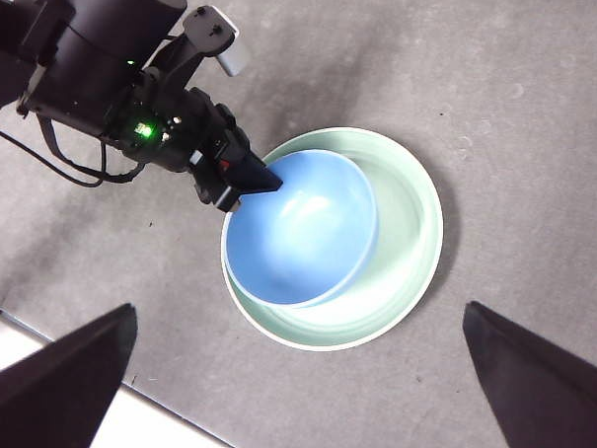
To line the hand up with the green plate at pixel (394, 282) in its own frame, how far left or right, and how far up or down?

7.8 centimetres right, 11.9 centimetres down

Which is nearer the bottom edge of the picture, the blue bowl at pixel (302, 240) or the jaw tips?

the jaw tips

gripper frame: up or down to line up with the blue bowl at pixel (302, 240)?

down

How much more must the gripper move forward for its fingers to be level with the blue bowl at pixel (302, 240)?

26.0 centimetres

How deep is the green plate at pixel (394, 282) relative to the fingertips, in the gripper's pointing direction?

22.0 centimetres

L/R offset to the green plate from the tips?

7.8 centimetres right

